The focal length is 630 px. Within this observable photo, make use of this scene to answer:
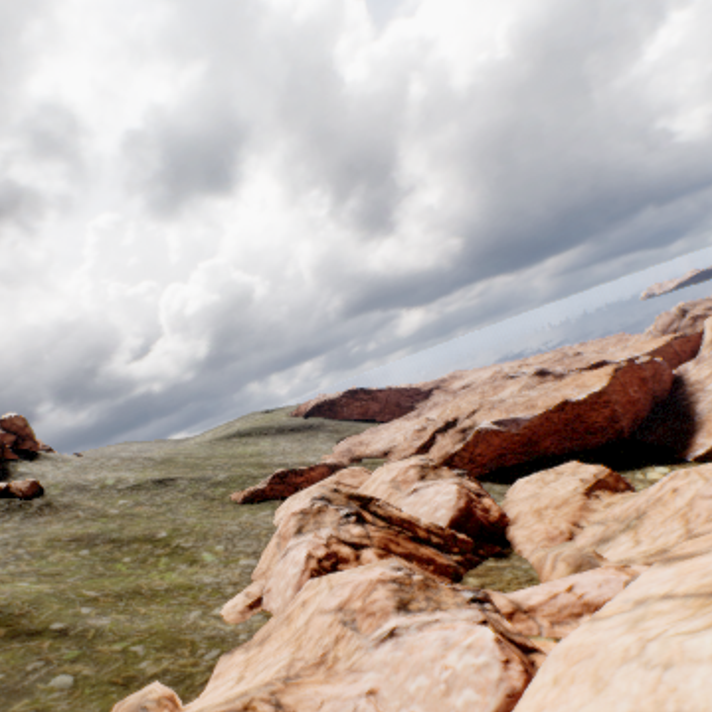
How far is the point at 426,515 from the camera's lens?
170 feet

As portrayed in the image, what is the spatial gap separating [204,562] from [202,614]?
34.9ft

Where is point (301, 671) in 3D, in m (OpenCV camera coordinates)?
(-2.28, 13.57, 25.24)

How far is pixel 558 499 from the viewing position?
54490mm

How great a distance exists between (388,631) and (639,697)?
2308cm

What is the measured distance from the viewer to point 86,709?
26.3 m

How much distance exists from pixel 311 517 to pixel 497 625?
2000 cm

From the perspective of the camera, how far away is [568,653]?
5200mm

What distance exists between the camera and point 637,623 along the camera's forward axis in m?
5.11

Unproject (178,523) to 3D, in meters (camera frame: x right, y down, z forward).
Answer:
(-17.36, 16.48, 58.48)

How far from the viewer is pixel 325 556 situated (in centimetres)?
3820

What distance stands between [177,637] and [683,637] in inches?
1385

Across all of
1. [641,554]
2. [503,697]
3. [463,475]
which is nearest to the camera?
[503,697]

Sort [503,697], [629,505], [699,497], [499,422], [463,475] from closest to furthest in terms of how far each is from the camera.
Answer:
[503,697], [699,497], [629,505], [463,475], [499,422]

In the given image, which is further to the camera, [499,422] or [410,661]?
[499,422]

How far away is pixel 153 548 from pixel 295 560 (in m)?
19.7

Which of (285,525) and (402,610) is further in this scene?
(285,525)

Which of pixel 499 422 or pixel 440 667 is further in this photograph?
pixel 499 422

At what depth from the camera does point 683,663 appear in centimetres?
406

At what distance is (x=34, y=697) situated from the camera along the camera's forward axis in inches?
1057

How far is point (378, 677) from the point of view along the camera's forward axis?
23010 mm

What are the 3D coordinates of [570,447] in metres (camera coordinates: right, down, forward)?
(25.15, 11.77, 79.54)

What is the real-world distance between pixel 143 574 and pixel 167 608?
25.6ft
